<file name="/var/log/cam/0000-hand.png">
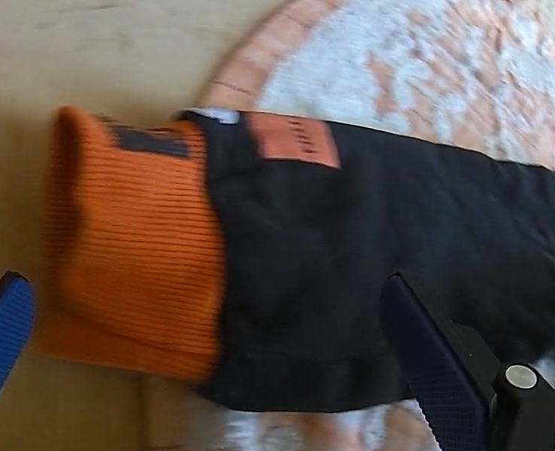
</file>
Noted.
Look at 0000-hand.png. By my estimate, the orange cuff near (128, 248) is 4.7 inches from the camera.
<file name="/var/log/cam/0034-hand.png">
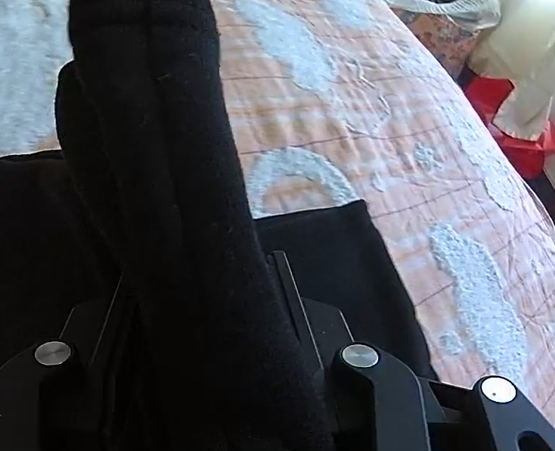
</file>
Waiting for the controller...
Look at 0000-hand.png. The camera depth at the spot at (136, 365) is 4.9 inches.
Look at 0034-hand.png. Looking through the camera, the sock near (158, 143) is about 3.4 inches away.
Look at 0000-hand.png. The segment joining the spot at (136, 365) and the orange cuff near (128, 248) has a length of 1.4 inches.
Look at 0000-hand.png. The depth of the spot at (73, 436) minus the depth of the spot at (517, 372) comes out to 2.0 inches.
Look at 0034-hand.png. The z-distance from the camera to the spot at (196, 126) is 3.5 inches.
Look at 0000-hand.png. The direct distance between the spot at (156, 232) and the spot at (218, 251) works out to 0.9 inches.
